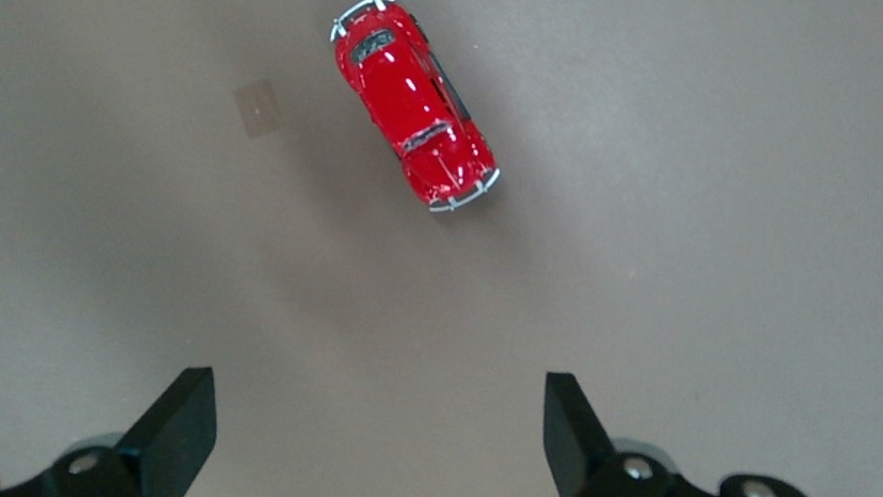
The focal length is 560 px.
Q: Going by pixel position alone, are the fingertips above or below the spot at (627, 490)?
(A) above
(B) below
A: (A) above
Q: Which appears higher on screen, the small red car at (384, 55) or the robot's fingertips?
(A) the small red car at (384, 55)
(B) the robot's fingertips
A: (A) the small red car at (384, 55)
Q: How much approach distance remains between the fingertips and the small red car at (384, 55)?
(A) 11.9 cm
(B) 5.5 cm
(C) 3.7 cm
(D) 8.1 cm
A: (A) 11.9 cm
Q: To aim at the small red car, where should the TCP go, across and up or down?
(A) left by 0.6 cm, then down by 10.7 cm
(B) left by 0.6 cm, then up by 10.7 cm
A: (B) left by 0.6 cm, then up by 10.7 cm
